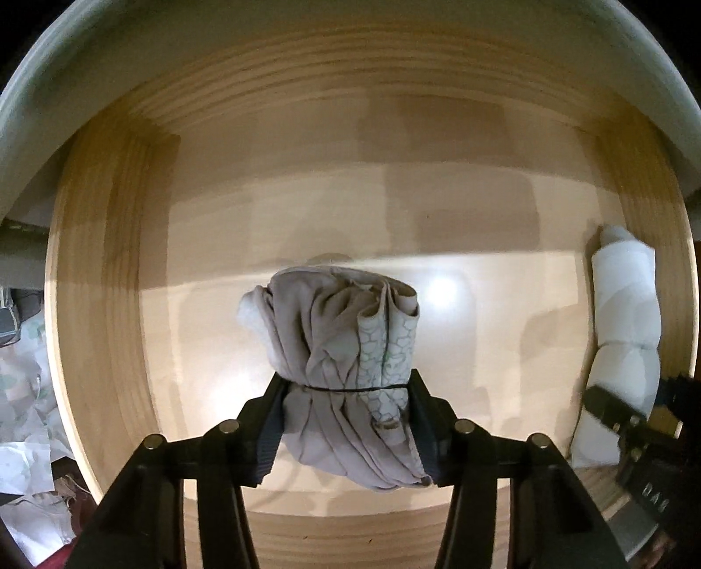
Please report the distance between the lens and the spot at pixel (197, 205). No need to be exact. 13 cm
the depth at the spot at pixel (203, 424)? No need to be exact. 13 cm
Please report the distance between the lens and the spot at pixel (169, 196). No need to be exact. 13 cm
Give me the depth of the spot at pixel (377, 335). No need to be exact. 9 cm
